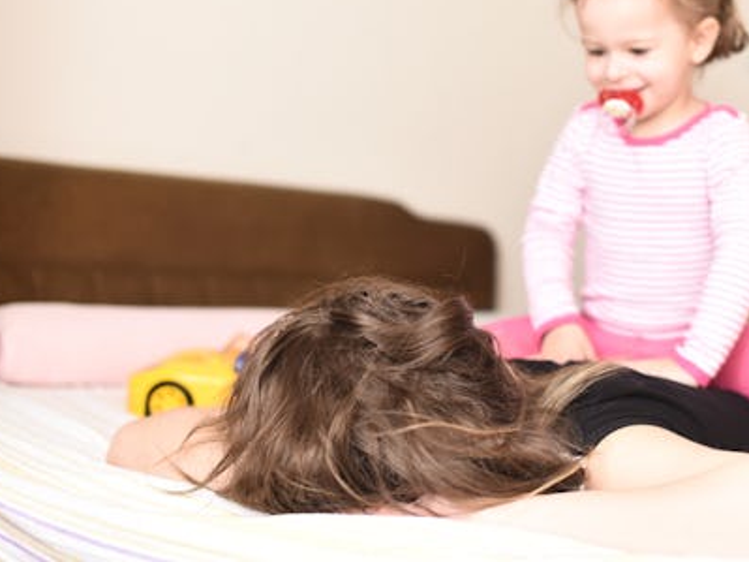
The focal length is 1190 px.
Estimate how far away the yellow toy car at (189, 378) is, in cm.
140.7
